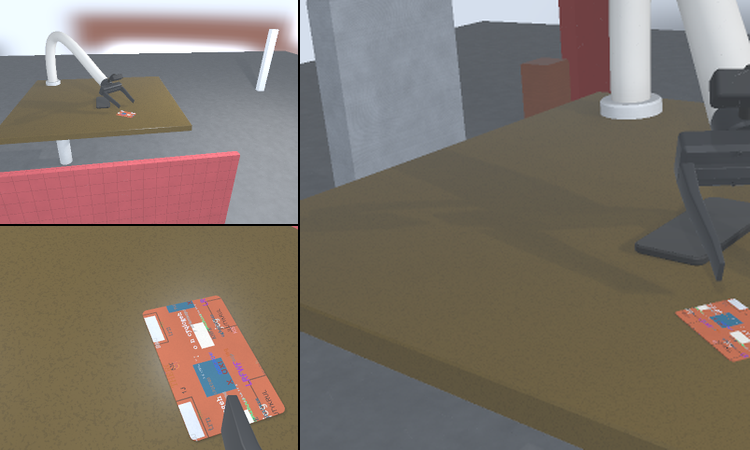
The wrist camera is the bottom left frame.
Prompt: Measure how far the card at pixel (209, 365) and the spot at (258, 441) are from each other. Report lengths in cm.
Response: 4.8

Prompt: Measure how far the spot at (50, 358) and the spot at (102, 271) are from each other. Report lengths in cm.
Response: 7.4

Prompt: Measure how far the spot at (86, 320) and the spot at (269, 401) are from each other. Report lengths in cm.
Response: 11.5

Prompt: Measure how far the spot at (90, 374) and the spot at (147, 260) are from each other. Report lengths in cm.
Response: 9.8

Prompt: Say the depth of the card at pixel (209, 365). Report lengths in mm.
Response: 170

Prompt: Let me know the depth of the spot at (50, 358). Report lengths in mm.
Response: 170

